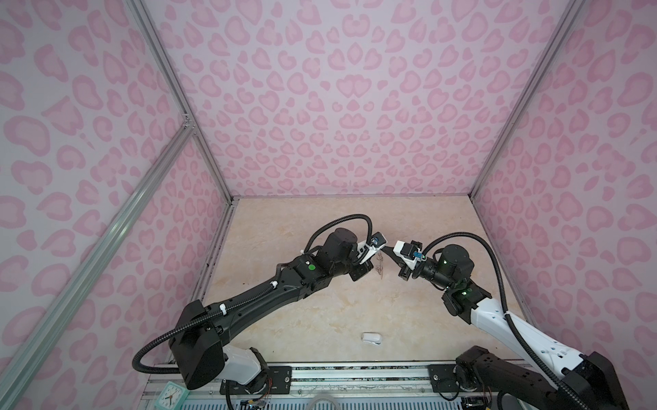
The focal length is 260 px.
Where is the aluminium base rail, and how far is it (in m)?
(442, 377), 0.750 m
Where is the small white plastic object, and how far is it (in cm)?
(369, 337), 81.0 cm
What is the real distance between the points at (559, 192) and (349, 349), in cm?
81.6
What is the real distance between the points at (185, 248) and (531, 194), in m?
1.27
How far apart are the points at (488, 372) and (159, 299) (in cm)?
94.9
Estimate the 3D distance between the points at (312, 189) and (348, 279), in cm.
48.8
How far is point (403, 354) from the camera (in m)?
0.80
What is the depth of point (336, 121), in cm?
98.0
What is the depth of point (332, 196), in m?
1.23
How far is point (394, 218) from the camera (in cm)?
114.4
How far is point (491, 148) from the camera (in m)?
1.06
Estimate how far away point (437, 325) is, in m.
0.85
